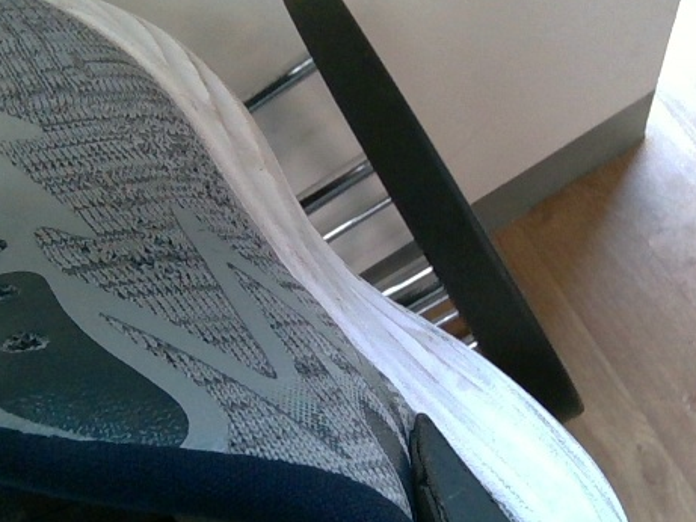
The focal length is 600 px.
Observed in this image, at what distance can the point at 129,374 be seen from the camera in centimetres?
7.5

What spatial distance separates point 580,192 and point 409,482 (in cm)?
68.4

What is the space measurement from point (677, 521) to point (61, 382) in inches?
27.35

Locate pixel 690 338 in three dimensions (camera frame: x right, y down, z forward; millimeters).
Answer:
(366, 83, 633)

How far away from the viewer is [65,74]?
0.14 m

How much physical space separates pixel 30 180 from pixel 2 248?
0.065ft

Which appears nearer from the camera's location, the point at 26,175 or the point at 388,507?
the point at 388,507

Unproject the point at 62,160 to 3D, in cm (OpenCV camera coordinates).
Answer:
(-5.5, -1.9, 11.7)

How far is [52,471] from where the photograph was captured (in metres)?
0.07

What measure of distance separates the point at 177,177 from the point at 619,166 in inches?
26.53

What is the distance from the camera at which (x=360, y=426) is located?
0.261 ft

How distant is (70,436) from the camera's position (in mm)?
66

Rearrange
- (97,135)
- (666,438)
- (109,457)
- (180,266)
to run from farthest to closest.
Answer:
(666,438) → (97,135) → (180,266) → (109,457)

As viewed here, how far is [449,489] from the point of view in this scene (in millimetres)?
75

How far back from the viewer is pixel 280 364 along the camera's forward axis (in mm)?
84

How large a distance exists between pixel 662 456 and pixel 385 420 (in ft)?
2.13

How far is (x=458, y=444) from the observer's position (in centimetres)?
10.7

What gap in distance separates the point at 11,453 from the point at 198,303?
3.3cm

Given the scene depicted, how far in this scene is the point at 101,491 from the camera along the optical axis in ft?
0.21

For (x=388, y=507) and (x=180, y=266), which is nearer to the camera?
(x=388, y=507)

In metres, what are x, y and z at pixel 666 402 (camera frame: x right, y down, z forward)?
(0.339, 0.150, 0.626)

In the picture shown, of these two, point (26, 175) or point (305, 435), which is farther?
point (26, 175)

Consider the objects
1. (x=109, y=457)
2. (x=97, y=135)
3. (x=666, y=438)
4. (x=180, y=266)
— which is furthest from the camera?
(x=666, y=438)
